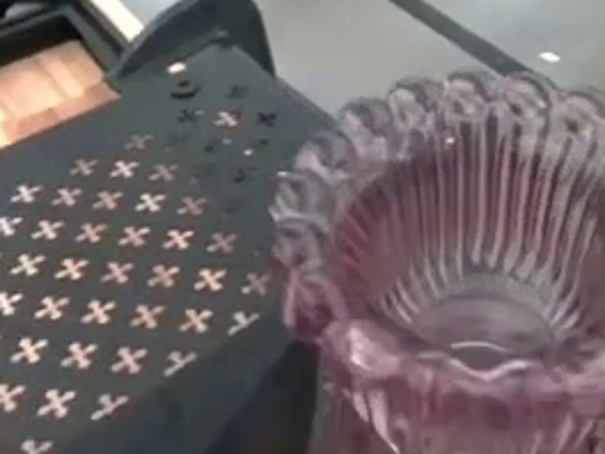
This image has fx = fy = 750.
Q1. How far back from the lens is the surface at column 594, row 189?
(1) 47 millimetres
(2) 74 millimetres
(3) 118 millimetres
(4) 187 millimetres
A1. (2)

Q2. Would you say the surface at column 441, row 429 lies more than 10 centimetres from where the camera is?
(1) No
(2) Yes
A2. (1)

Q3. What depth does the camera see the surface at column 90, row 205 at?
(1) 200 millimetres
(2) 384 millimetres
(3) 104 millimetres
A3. (1)

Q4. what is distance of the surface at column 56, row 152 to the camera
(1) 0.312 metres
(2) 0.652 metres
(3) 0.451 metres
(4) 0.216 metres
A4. (4)

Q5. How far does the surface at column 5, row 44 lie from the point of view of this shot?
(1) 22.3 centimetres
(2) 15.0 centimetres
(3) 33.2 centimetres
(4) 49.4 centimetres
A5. (4)

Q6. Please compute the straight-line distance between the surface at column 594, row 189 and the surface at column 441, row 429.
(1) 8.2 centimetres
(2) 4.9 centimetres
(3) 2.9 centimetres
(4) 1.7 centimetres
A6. (3)

